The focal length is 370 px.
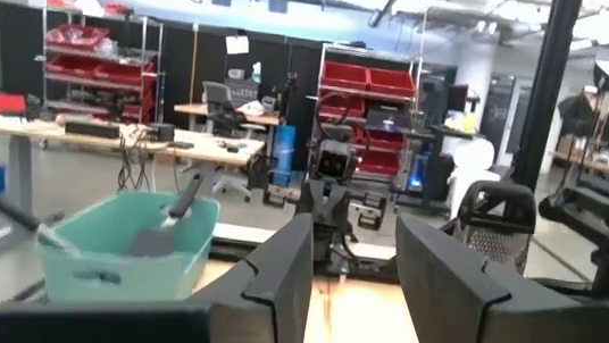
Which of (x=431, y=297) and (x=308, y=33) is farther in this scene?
(x=308, y=33)

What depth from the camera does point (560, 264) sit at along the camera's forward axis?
10.050 feet

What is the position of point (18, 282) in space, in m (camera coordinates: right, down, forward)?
(-1.528, 0.593, 2.029)

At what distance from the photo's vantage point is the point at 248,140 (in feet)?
8.01

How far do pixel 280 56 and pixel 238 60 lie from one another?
0.55 metres

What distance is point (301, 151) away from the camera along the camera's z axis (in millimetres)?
4584

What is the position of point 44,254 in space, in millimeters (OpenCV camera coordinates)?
(-312, 100, 454)

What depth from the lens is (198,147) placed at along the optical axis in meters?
2.13

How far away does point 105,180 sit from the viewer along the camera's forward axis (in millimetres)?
3777

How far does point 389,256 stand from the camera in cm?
81.7

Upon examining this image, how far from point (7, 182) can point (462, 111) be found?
4191mm

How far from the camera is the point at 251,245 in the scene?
773 millimetres

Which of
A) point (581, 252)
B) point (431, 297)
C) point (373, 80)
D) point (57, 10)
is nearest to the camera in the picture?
point (431, 297)

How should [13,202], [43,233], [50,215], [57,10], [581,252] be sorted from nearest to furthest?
[43,233] → [13,202] → [50,215] → [581,252] → [57,10]

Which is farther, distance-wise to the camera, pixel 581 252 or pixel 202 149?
pixel 581 252

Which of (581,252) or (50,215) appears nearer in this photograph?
(50,215)

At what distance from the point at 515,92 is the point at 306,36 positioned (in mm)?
3116

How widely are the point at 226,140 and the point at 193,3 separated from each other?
337.5 centimetres

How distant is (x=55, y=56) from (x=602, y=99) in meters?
6.68

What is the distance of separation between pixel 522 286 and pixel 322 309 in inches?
22.90

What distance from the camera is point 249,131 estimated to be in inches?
148.23

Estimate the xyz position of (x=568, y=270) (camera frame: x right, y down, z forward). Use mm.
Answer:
(2212, 833, 2952)

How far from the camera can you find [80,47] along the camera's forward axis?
4.50 meters
